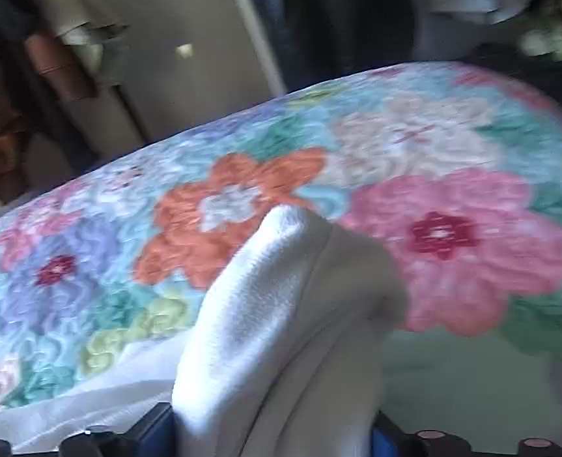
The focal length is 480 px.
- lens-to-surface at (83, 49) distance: 74.5cm
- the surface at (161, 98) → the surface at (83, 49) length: 39.1cm
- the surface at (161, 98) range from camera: 113.2cm
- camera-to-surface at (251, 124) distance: 52.4cm
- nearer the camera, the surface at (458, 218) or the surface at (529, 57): the surface at (458, 218)
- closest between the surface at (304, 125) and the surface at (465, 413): the surface at (465, 413)
